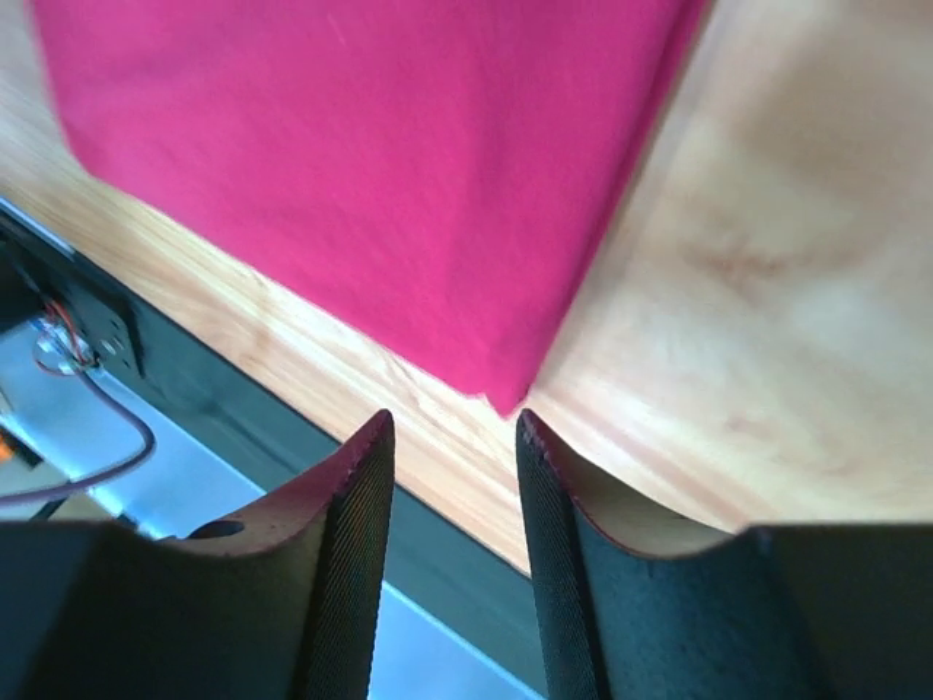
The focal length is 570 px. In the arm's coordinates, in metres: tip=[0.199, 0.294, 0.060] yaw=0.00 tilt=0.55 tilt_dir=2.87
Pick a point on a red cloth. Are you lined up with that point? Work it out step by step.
Red cloth: pixel (419, 161)
Going straight down, the gripper lands at: (527, 332)
Error right in the picture ≈ -0.038 m
Error up in the picture ≈ 0.048 m
Picture right, in the arm's axes = (cos(yaw), sin(yaw)) = (cos(0.00), sin(0.00)) = (1.000, 0.000)
Picture up, in the arm's axes = (-sin(yaw), cos(yaw)) = (0.000, 1.000)
Move = error right · picture right + error up · picture up = -0.038 · (1.000, 0.000) + 0.048 · (0.000, 1.000) = (-0.038, 0.048) m
New position = tip + move = (0.199, 0.294) + (-0.038, 0.048) = (0.161, 0.342) m
Length of the move = √((-0.038)² + 0.048²) = 0.061 m
Lined up (within 0.02 m)? 0.061 ≥ 0.02, so no
